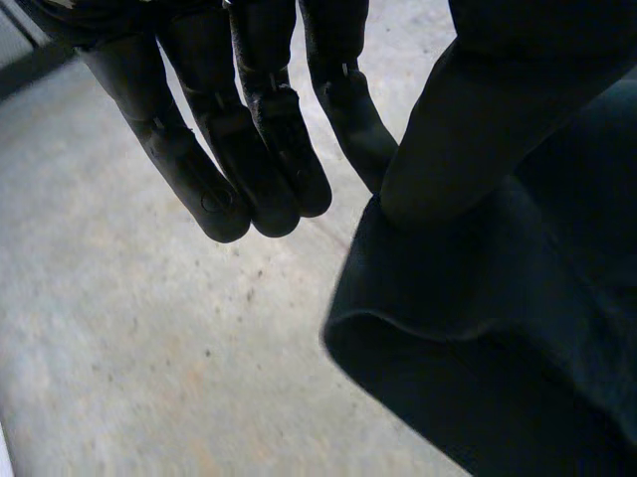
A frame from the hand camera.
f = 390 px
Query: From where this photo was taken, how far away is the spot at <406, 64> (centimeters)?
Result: Depth: 82.3 cm.
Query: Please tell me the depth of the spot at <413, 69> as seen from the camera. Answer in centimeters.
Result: I'd say 80.9 cm.
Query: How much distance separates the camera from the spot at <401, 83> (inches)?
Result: Around 31.3 in.
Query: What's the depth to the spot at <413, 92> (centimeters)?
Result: Roughly 77.1 cm.
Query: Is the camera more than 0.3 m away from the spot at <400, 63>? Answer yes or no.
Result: yes
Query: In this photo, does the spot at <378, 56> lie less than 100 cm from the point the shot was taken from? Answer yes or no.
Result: yes
